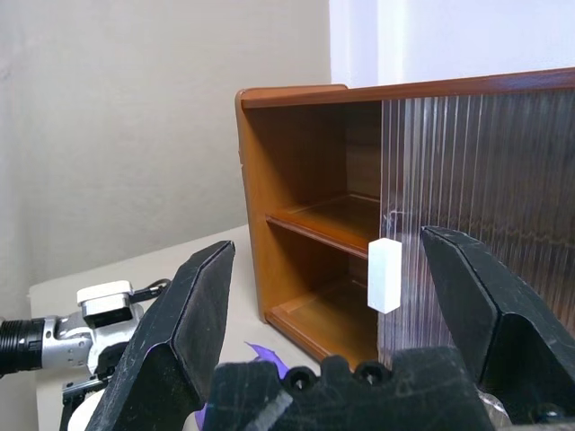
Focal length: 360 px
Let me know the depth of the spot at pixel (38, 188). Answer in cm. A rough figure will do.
67 centimeters
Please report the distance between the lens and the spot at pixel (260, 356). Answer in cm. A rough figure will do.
40 centimeters
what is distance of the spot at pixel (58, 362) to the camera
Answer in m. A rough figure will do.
0.36 meters
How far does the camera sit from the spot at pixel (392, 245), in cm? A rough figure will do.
28 centimeters
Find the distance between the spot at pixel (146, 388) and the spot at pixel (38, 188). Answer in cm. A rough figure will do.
76 centimeters
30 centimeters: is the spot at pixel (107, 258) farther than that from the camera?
Yes
